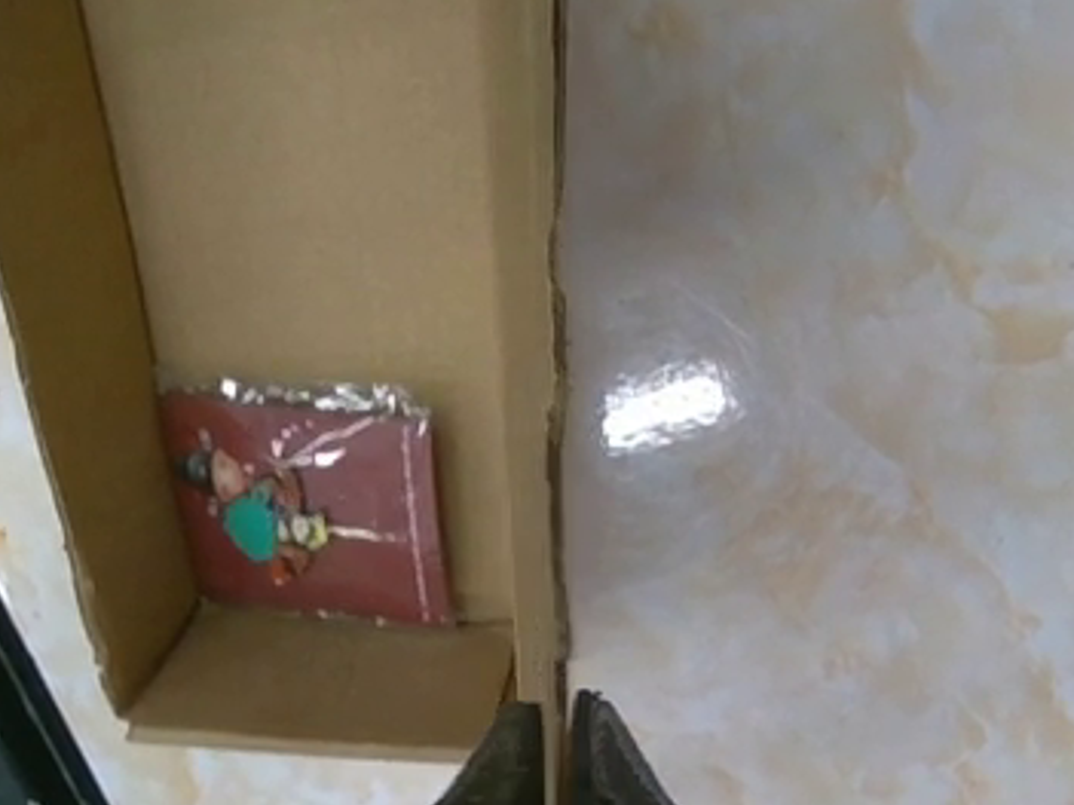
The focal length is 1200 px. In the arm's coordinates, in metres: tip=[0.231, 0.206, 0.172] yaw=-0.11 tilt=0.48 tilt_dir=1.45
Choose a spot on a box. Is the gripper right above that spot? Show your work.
Box: pixel (246, 93)
Where the gripper would land: (566, 394)
Offset right in the image ≈ -0.068 m
Offset up in the image ≈ 0.070 m
Image right, in the arm's axes = (cos(yaw), sin(yaw)) = (cos(-0.11), sin(-0.11)) = (0.994, -0.110)
Image up, in the arm's axes = (-sin(yaw), cos(yaw)) = (0.110, 0.994)
Move = offset right × image right + offset up × image up = -0.068 × (0.994, -0.110) + 0.070 × (0.110, 0.994) = (-0.060, 0.077) m
New position = tip + move = (0.231, 0.206) + (-0.060, 0.077) = (0.171, 0.283) m
Distance to move = √((-0.060)² + 0.077²) = 0.098 m
Lined up (within 0.02 m)? 0.098 ≥ 0.02, so no
